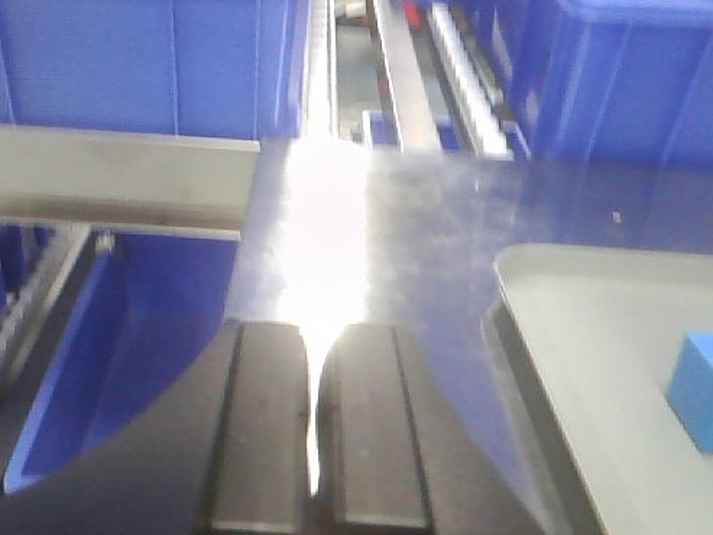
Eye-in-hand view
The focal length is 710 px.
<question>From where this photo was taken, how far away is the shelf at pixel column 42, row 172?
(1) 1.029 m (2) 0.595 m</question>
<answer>2</answer>
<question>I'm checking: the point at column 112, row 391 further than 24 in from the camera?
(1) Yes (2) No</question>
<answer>1</answer>
